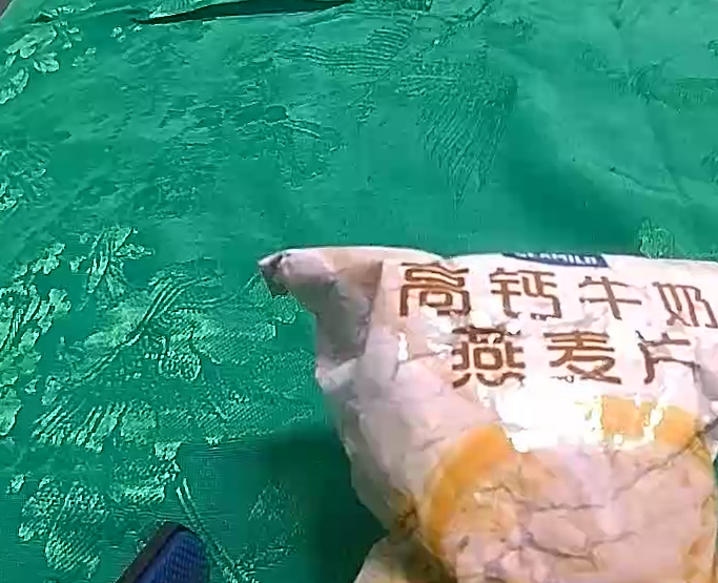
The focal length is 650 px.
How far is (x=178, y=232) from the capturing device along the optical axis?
173mm

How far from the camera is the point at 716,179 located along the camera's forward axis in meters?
0.162

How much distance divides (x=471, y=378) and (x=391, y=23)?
0.204 meters

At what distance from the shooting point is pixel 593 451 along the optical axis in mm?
67

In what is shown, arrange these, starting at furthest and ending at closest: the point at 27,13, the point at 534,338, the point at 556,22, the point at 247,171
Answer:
the point at 27,13 > the point at 556,22 > the point at 247,171 > the point at 534,338

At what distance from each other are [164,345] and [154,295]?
17 millimetres

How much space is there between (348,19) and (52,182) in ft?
0.427

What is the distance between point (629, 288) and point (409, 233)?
0.084 meters

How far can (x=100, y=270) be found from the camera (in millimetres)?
168

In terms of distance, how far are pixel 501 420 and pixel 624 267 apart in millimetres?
31

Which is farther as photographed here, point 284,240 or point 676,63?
point 676,63

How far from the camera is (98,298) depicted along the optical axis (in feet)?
0.529

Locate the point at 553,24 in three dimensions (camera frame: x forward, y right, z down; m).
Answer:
(0.230, 0.072, -0.107)

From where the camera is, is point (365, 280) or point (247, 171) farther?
point (247, 171)

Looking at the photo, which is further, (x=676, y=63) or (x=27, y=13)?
(x=27, y=13)

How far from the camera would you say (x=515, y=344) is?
0.075m

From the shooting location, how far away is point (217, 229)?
0.171m

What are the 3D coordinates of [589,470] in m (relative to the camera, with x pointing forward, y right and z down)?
(0.066, 0.025, 0.020)

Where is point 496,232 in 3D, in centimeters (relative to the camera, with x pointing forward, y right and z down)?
(15.6, 3.3, -1.5)

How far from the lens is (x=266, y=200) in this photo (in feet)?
0.578

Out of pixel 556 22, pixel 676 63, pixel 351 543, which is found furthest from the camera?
pixel 556 22

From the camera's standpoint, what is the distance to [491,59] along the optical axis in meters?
0.214

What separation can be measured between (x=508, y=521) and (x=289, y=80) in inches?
7.38
